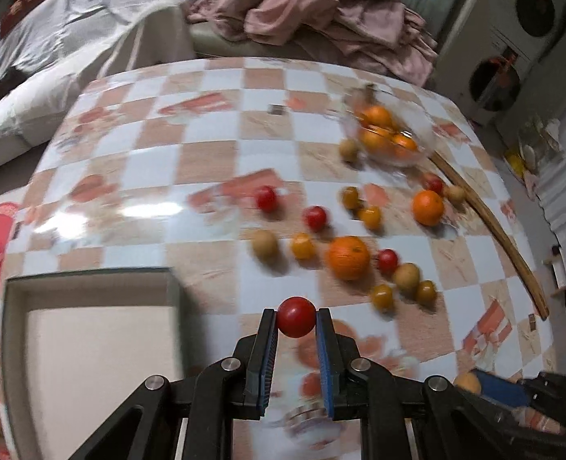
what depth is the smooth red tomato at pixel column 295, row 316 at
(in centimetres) 11 centimetres, roughly.
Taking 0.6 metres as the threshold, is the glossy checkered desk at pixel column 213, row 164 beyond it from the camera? no
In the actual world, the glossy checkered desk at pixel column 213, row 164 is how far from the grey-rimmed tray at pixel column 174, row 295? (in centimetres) Around 15 centimetres.
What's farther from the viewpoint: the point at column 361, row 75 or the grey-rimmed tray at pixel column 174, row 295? It's the point at column 361, row 75.
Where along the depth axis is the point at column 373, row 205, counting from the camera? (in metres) That's 0.25 metres.
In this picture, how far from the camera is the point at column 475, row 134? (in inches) 15 inches.
